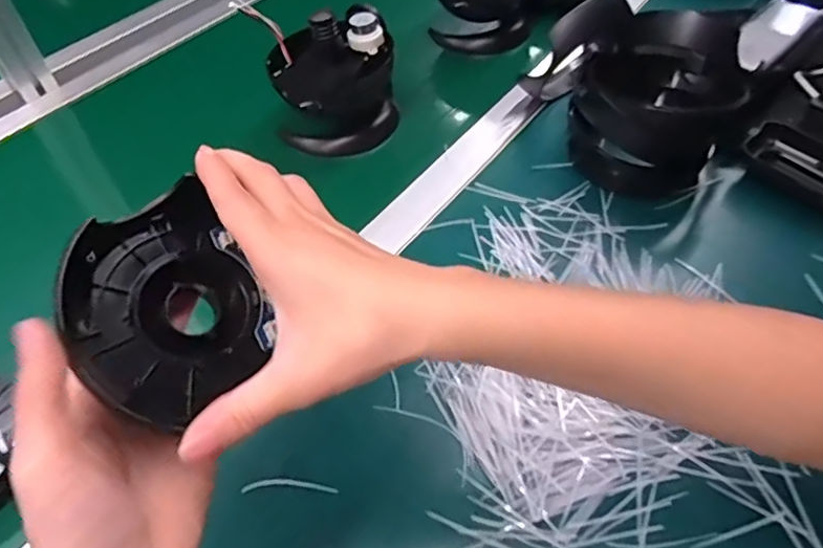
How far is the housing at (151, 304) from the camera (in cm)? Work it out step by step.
Opposite edges: (89, 219), (202, 410)
True size: about 10.1 cm
Size in pixels = sqrt((202 - 89)^2 + (410 - 219)^2) = 222 px
Focal length: about 600 px
Depth = focal length * true size / size in pixels = 600 * 10.1 / 222 = 27.3 cm
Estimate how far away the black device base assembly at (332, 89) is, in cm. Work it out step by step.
Opposite edges: (330, 10), (330, 157)
True size: about 14.0 cm
Size in pixels = 157 - 10 = 147 px
Depth = focal length * true size / size in pixels = 600 * 14.0 / 147 = 57.1 cm
